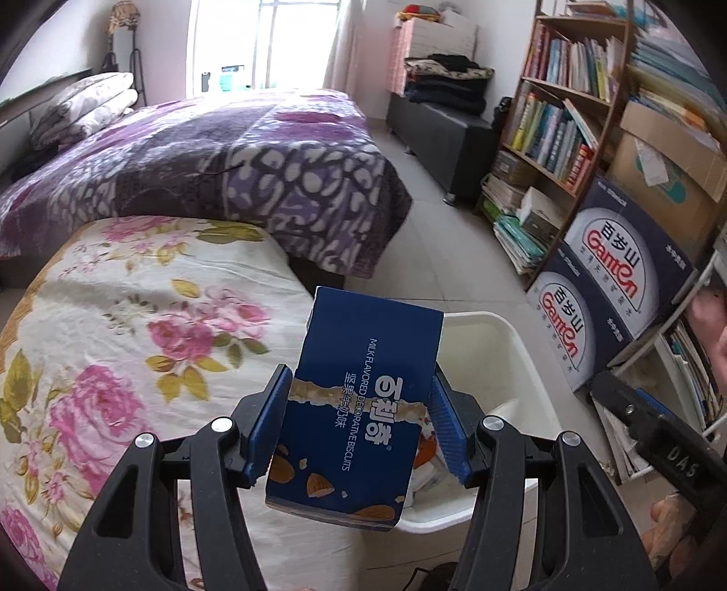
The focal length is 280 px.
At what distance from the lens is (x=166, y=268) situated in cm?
31.0

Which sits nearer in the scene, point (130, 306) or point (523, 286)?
point (130, 306)

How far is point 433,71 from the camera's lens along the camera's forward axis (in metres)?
1.168

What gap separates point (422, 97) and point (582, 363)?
1541mm

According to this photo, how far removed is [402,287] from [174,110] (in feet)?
4.254

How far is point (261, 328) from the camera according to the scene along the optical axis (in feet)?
0.933

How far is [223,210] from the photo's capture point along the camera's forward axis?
43.7 centimetres

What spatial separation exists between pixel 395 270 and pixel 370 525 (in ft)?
2.427

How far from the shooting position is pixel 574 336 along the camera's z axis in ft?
1.910

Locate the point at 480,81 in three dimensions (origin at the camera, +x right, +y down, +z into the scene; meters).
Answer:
(0.744, -1.342, 1.192)

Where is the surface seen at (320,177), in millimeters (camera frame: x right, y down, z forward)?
(-63, -208, 435)

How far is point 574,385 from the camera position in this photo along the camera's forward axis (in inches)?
22.19

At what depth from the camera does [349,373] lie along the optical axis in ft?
0.336

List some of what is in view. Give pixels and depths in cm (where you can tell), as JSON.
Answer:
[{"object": "floral-covered bed", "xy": [113, 328]}, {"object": "blue biscuit box", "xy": [358, 409], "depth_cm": 9.7}, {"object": "white trash bin", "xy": [518, 345], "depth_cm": 31.4}, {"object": "bookshelf", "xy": [567, 113]}, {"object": "purple-blanketed bed", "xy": [204, 167], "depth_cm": 40.1}]

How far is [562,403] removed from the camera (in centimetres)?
54.5

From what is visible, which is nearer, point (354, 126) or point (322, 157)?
point (322, 157)

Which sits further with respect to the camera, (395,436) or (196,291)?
(196,291)

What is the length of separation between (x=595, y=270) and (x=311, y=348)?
0.762 meters
